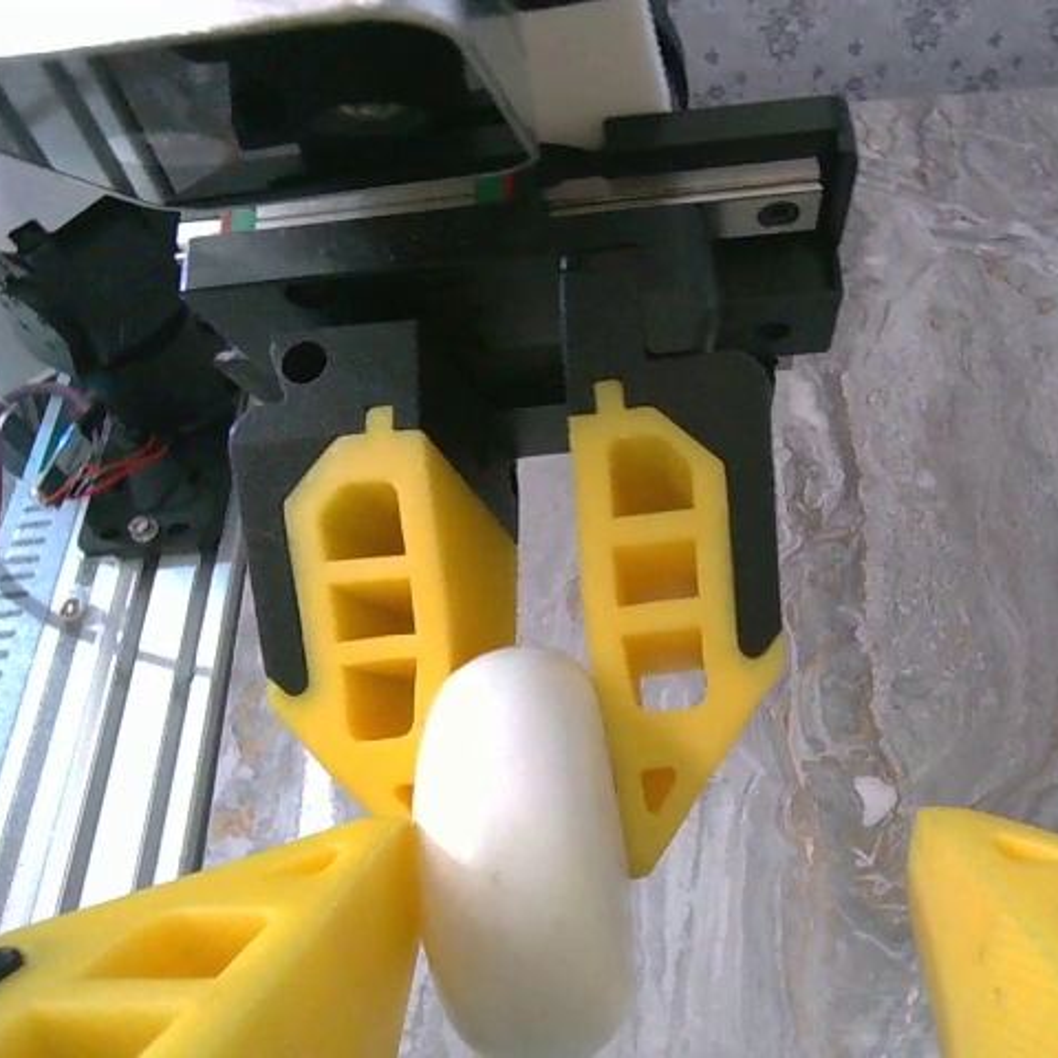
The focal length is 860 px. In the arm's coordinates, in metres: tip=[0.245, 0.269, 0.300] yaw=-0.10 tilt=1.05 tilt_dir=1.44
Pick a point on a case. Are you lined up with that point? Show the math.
Case: pixel (516, 862)
Where the gripper would land if lowered straight down: (665, 867)
Error right in the picture: about -0.016 m
Error up in the picture: about -0.004 m
Picture right, in the arm's axes = (cos(yaw), sin(yaw)) = (cos(-0.10), sin(-0.10)) = (0.995, -0.100)
Picture up, in the arm's axes = (-sin(yaw), cos(yaw)) = (0.100, 0.995)
Move = error right * picture right + error up * picture up = -0.016 * (0.995, -0.100) + (-0.004) * (0.100, 0.995) = (-0.016, -0.002) m
New position = tip + move = (0.245, 0.269) + (-0.016, -0.002) = (0.229, 0.267) m
Length of the move = sqrt((-0.016)^2 + (-0.002)^2) = 0.016 m
Lined up (within 0.02 m)? 0.016 < 0.02, so yes
